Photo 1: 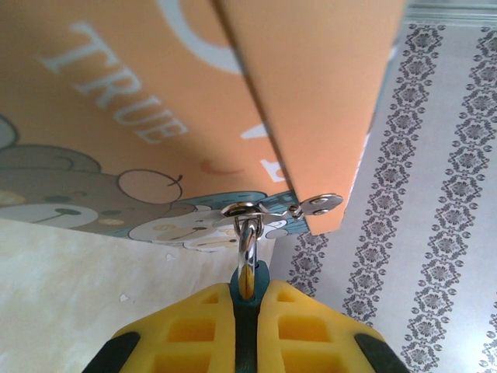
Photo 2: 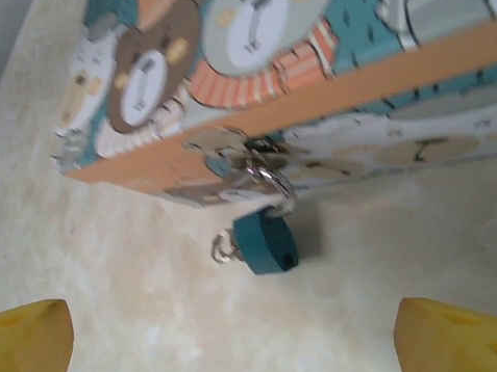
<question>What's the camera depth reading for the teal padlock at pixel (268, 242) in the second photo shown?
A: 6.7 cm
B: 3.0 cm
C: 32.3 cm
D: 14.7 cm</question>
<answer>D</answer>
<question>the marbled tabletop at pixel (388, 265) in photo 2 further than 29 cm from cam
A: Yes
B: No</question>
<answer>B</answer>
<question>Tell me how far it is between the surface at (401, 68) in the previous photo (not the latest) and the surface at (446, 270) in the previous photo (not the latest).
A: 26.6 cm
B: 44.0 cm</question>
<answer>B</answer>
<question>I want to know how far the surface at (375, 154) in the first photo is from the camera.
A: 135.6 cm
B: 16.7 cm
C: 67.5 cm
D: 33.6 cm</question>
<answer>C</answer>
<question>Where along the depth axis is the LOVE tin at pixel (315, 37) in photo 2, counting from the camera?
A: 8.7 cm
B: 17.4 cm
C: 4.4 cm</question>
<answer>A</answer>
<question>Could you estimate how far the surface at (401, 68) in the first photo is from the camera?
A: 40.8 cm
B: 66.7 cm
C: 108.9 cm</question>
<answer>B</answer>
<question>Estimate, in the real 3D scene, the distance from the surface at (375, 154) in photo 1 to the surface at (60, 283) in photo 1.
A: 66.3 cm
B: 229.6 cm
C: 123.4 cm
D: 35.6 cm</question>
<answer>A</answer>
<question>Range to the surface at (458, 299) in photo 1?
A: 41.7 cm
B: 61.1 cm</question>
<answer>B</answer>
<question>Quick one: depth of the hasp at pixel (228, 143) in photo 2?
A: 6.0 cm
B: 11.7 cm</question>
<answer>B</answer>
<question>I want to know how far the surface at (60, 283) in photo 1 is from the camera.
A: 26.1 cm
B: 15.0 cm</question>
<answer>B</answer>
